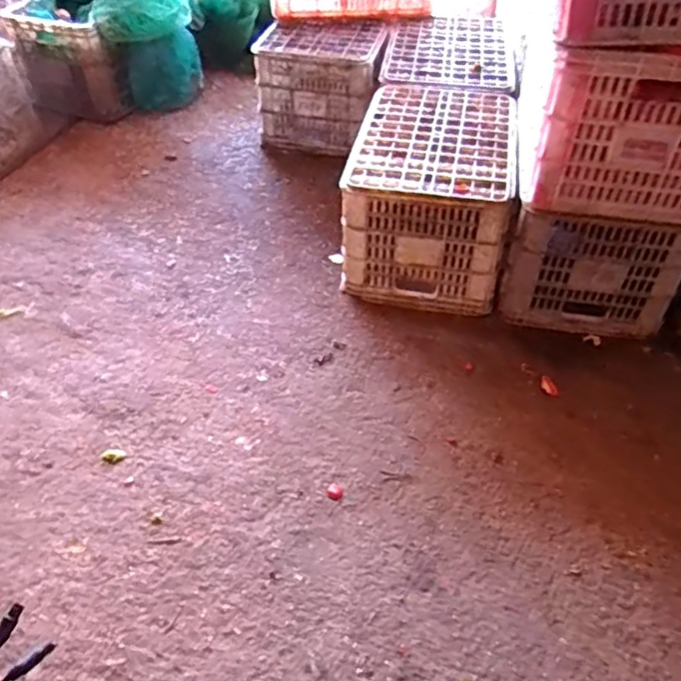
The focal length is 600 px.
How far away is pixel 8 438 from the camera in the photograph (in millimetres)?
1082

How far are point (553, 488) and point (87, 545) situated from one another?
0.777 metres

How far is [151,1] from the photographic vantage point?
1.773m

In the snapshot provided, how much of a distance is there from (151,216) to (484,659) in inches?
50.15

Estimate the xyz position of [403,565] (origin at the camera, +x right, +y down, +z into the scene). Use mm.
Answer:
(99, 352, 939)

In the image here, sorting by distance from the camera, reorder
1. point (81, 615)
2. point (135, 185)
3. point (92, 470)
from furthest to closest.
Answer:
point (135, 185), point (92, 470), point (81, 615)

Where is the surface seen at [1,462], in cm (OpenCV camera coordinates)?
(-59.4, 21.4, 105.3)

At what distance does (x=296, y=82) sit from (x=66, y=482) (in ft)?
3.986

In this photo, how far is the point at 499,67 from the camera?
158.5cm

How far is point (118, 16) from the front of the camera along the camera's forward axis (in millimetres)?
1744

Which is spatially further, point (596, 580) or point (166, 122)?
point (166, 122)

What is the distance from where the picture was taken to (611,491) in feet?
3.387

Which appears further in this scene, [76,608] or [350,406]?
[350,406]

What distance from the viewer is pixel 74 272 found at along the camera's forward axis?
1.405 meters

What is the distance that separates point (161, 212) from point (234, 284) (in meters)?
0.362

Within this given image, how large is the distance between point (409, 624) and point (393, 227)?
0.728 metres

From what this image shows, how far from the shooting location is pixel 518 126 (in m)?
1.317

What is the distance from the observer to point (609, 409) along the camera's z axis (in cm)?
114.7

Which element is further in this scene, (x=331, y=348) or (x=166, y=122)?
(x=166, y=122)

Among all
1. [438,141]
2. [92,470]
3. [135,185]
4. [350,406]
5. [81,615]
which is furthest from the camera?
[135,185]

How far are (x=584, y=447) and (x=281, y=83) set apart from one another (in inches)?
49.52

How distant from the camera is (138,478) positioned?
1.039m

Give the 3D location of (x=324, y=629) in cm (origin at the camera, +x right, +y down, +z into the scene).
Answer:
(-2.4, 42.1, 87.5)
